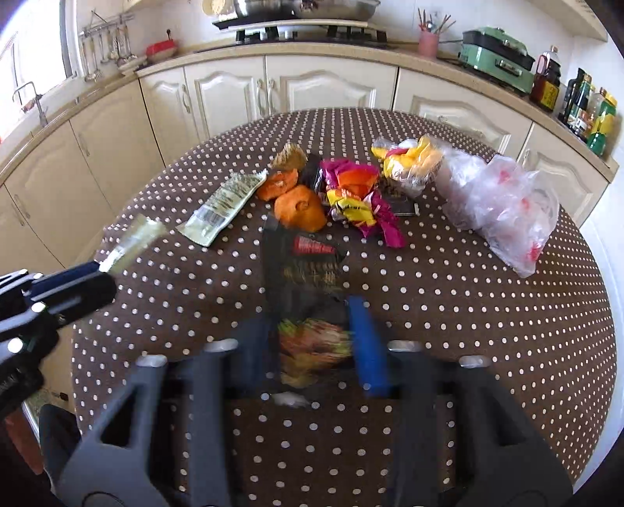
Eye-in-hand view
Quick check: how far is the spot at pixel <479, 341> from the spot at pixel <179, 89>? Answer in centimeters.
119.5

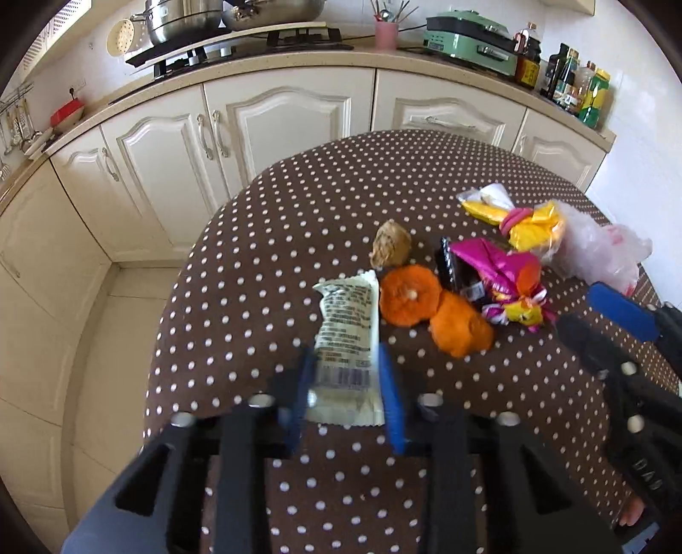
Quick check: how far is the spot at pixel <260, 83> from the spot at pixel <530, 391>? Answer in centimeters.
68.7

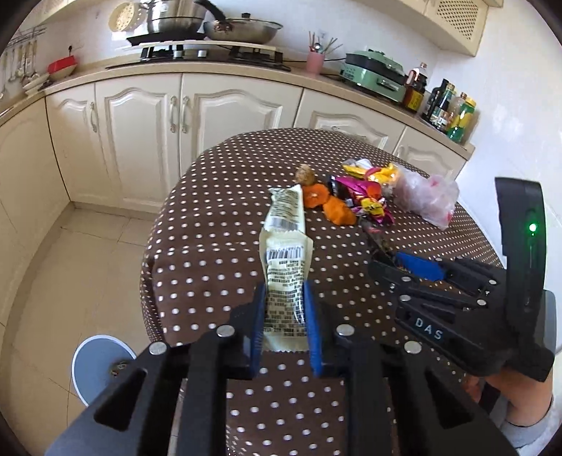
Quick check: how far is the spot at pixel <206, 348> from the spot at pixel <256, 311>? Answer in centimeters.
3.1

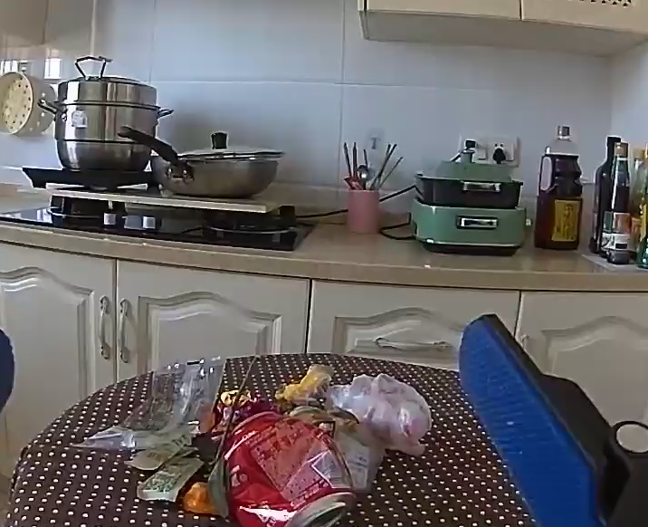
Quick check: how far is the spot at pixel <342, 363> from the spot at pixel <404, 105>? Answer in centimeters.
97.2

